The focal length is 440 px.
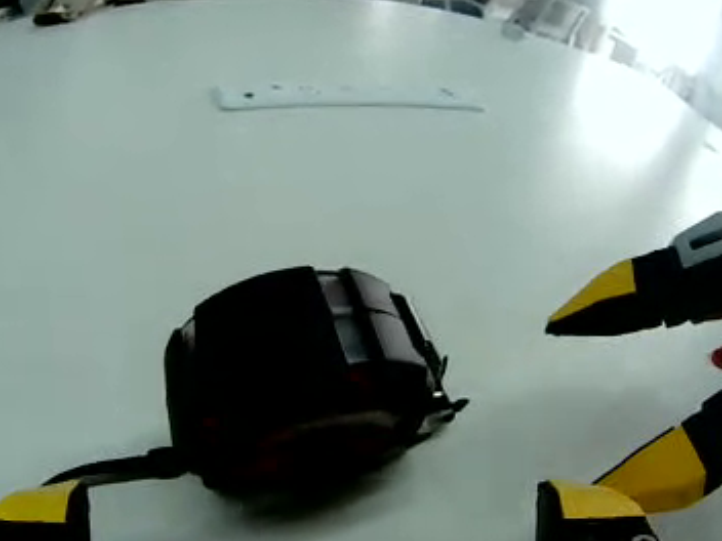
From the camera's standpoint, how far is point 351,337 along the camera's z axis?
0.110 metres

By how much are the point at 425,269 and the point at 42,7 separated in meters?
0.969

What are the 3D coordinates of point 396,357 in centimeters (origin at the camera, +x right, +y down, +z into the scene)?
(1.0, 2.3, 11.4)

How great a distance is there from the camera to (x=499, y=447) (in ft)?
0.603

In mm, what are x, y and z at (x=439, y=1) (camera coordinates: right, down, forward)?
(594, -1929, 2665)

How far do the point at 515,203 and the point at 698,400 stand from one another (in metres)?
0.210

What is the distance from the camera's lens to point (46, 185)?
243 mm

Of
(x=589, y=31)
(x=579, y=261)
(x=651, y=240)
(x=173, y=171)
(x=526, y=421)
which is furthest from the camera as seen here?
(x=589, y=31)

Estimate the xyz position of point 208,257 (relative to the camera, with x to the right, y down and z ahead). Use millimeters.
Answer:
(-84, -7, 229)

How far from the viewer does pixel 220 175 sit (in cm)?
28.2

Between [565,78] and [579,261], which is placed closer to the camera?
[579,261]

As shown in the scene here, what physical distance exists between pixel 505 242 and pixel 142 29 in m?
0.565

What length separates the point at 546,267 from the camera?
0.283 m

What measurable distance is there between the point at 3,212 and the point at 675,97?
1.821 meters

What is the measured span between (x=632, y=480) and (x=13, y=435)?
23.8cm

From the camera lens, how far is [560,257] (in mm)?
297

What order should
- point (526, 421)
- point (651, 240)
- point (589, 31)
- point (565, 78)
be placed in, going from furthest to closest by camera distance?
point (589, 31), point (565, 78), point (651, 240), point (526, 421)

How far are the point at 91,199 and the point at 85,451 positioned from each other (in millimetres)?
170

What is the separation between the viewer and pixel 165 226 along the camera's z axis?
0.783 ft

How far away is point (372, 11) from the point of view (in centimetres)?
76.5

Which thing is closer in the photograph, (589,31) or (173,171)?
(173,171)

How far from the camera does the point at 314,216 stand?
27.0 centimetres

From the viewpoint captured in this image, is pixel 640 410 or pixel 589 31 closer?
pixel 640 410
